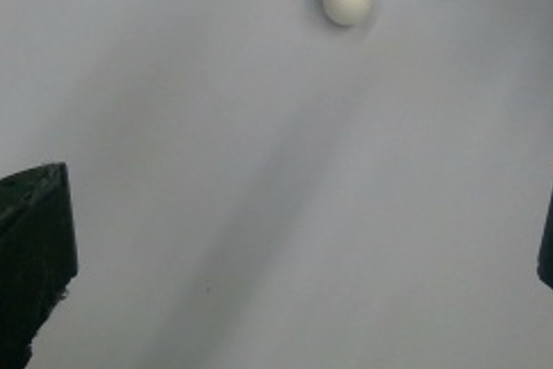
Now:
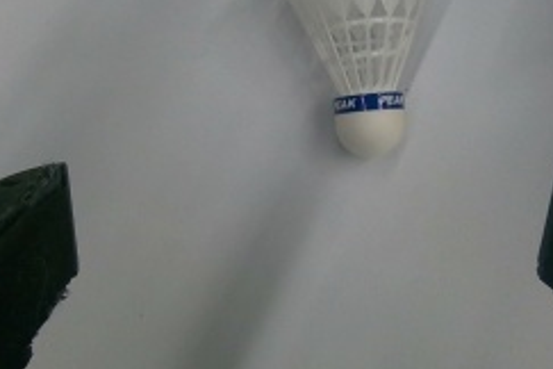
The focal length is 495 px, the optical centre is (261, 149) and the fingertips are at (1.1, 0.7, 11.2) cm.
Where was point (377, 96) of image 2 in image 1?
out of view
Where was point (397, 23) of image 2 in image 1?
out of view
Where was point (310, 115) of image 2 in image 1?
[307, 1]
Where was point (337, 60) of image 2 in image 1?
out of view
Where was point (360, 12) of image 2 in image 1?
out of view
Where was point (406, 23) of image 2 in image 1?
out of view
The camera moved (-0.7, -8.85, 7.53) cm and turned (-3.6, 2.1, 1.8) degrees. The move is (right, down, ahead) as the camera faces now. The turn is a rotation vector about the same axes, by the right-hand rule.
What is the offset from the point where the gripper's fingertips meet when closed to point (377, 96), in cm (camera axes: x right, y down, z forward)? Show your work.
In image 1: out of view, so can't triangulate
Estimated depth: about 17.4 cm
Right of the camera = (x - centre x) * depth / focal length = (377 - 261) * 17.4 / 495 = 4.1 cm
Down from the camera = (y - centre y) * depth / focal length = (96 - 149) * 17.4 / 495 = -1.9 cm
Offset = (right, down, depth) - fingertips = (4.1, -1.9, 17.4) - (1.1, 0.7, 11.2) = (3.0, -2.6, 6.2) cm
Is that point where the fingertips would close? no
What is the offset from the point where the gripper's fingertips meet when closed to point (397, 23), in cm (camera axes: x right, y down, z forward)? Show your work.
In image 1: out of view, so can't triangulate
Estimated depth: about 17.2 cm
Right of the camera = (x - centre x) * depth / focal length = (397 - 261) * 17.2 / 495 = 4.7 cm
Down from the camera = (y - centre y) * depth / focal length = (23 - 149) * 17.2 / 495 = -4.4 cm
Offset = (right, down, depth) - fingertips = (4.7, -4.4, 17.2) - (1.1, 0.7, 11.2) = (3.6, -5.1, 6.0) cm
Is that point where the fingertips would close? no
